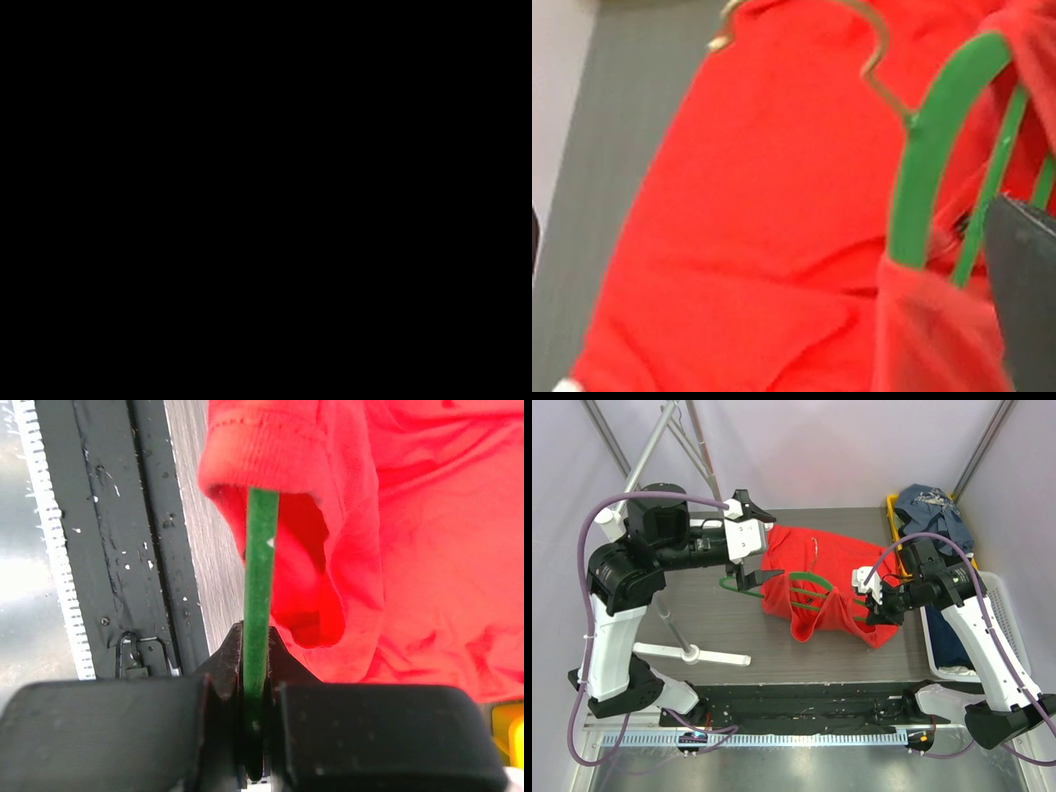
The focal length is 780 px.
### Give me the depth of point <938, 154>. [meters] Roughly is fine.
About 0.26 meters.

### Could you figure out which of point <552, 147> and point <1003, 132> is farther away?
Point <552, 147>.

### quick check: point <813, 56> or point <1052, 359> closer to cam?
Point <1052, 359>.

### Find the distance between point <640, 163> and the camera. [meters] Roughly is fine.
About 0.84 meters.

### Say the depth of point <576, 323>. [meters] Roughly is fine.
About 0.82 meters.

